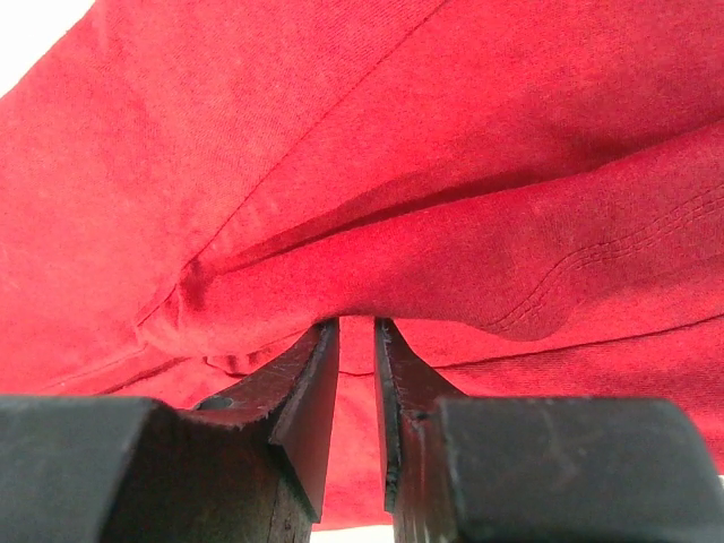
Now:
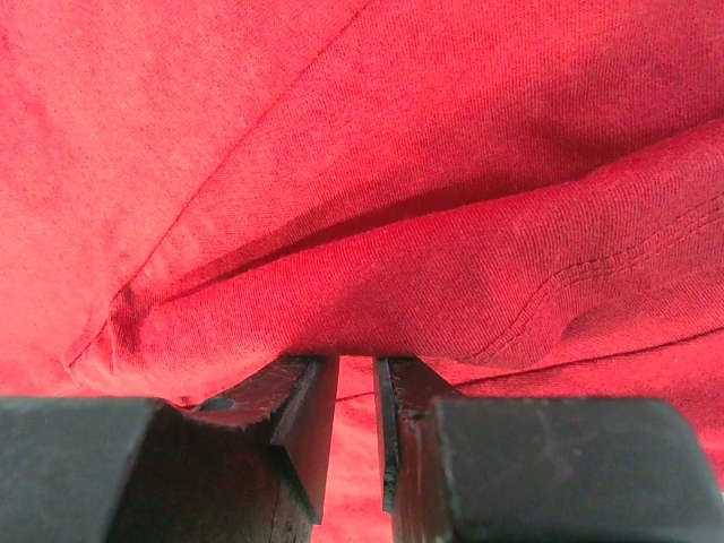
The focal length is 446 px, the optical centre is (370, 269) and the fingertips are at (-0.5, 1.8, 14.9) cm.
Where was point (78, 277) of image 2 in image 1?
[153, 250]
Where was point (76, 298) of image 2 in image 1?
[148, 269]
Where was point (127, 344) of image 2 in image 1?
[192, 304]
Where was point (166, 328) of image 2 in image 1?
[228, 292]
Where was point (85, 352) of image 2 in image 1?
[153, 313]
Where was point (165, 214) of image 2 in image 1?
[236, 195]
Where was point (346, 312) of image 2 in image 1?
[389, 279]
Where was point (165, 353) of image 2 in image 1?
[226, 311]
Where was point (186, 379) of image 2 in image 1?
[242, 334]
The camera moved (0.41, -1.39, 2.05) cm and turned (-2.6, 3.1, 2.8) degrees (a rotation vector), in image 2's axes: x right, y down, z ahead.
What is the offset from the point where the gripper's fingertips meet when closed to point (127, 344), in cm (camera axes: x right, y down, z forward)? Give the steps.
Match in image 1: (192, 304)
Lens distortion: small
Without the rotation = (192, 304) rotated by (2.6, -3.1, -2.8) degrees = (165, 294)
Disparity in y = 294 - 344 = -50 px
Pixels from centre = 294 - 269 = 25 px
Depth = (focal length * move down - pixels from centre * move ahead) / disparity = (446 * (-1.39) - 25 * 2.05) / (-50) = (-619.94 - 51.25) / (-50) = -671.19 / (-50) = 13.4 cm
Right of the camera = (x - centre x) * depth / focal length = (127 - 370) * 13.4 / 446 = -7.3 cm
Down from the camera = (y - centre y) * depth / focal length = (344 - 269) * 13.4 / 446 = 2.3 cm
From the fingertips = (right, down, depth) - fingertips = (-7.3, 2.3, 13.4) - (-0.5, 1.8, 14.9) = (-6.8, 0.5, -1.5) cm
Between the fingers? no
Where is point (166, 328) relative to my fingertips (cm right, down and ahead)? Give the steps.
Match in image 1: (228, 292)
Lens distortion: small
Without the rotation = (228, 292) rotated by (2.6, -3.1, -2.8) degrees = (202, 280)
Disparity in y = 280 - 328 = -48 px
Pixels from centre = 280 - 269 = 11 px
Depth = (focal length * move down - pixels from centre * move ahead) / disparity = (446 * (-1.39) - 11 * 2.05) / (-48) = (-619.94 - 22.55) / (-48) = -642.49 / (-48) = 13.4 cm
Right of the camera = (x - centre x) * depth / focal length = (166 - 370) * 13.4 / 446 = -6.1 cm
Down from the camera = (y - centre y) * depth / focal length = (328 - 269) * 13.4 / 446 = 1.8 cm
From the fingertips = (right, down, depth) - fingertips = (-6.1, 1.8, 13.4) - (-0.5, 1.8, 14.9) = (-5.6, 0.0, -1.5) cm
Between the fingers? no
